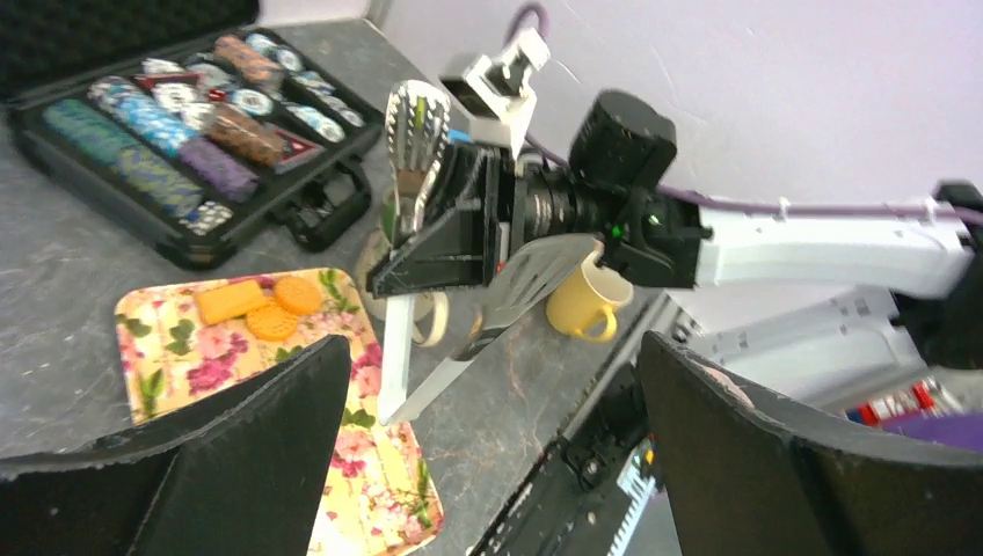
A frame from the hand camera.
Is the gripper to the right or left of the tray at pixel (186, 358) in the image?

right

do the fingertips overshoot the tray at pixel (186, 358) when the gripper goes 20 cm forward? Return a boolean.

true

Which way — right or left — should the gripper move to line up with the yellow biscuit at pixel (295, 292)?

left

